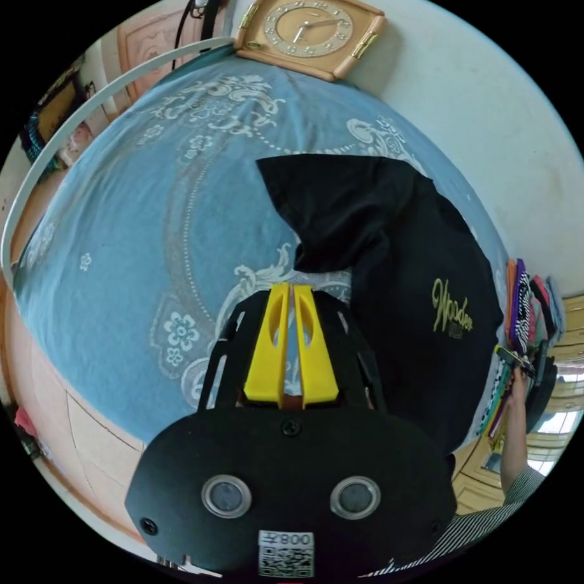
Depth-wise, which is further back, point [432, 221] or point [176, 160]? Point [432, 221]
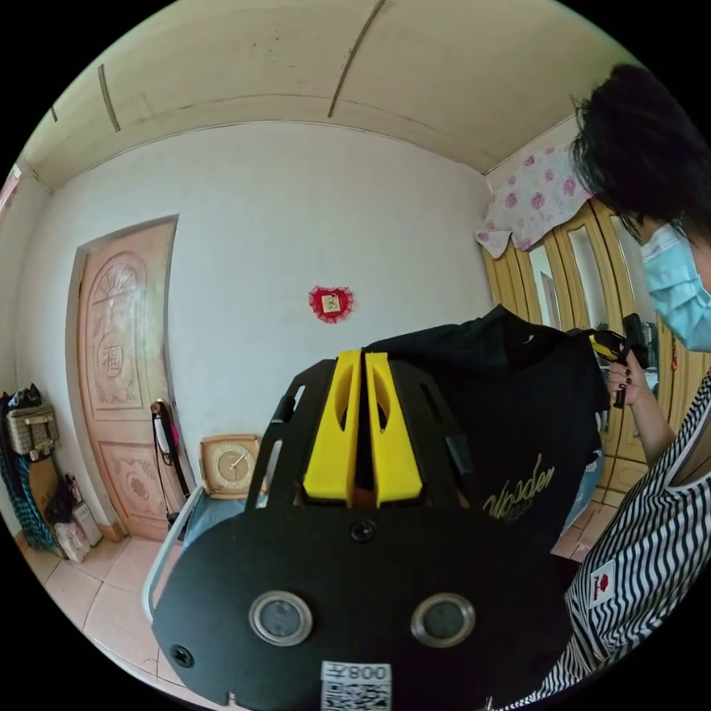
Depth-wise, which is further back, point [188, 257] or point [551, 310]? Point [551, 310]
